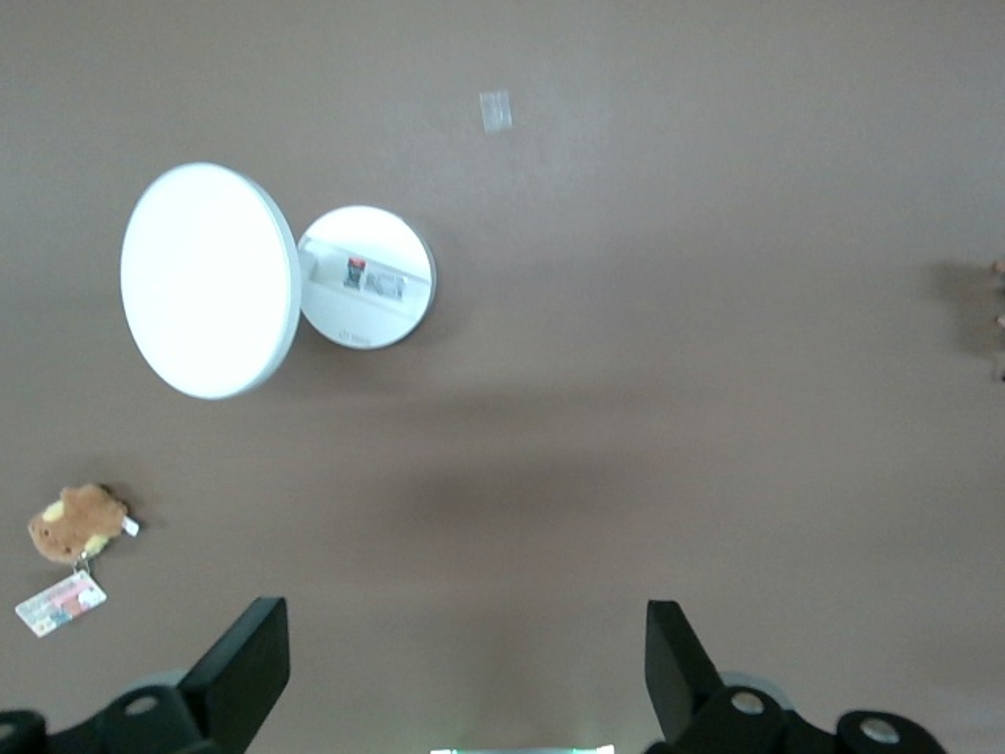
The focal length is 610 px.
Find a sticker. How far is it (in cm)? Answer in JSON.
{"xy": [74, 596], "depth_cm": 59.9}
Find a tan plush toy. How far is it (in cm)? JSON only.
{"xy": [79, 525], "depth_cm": 55.8}
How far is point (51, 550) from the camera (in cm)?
56.0
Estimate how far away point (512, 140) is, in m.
0.516
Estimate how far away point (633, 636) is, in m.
0.615
